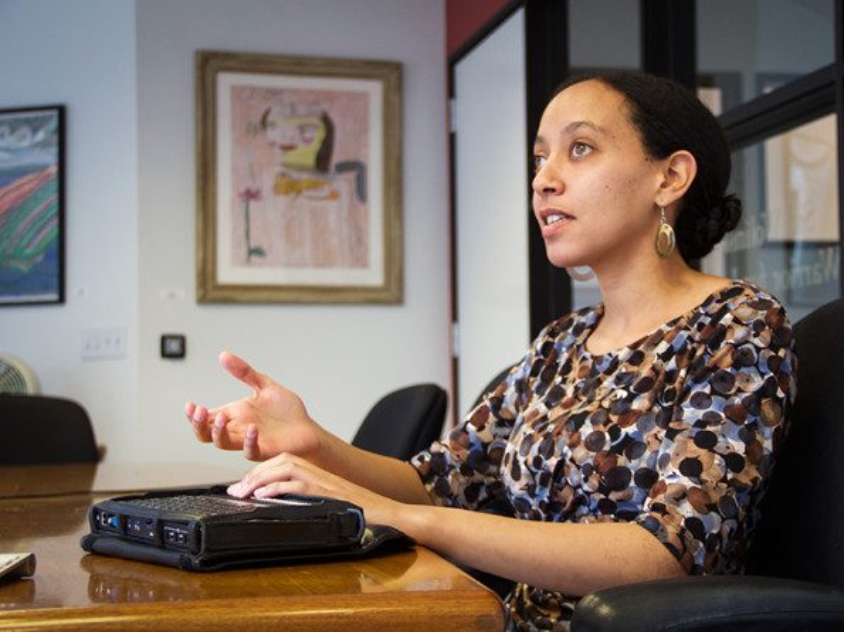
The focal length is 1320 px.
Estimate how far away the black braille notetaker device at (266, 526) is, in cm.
126.6
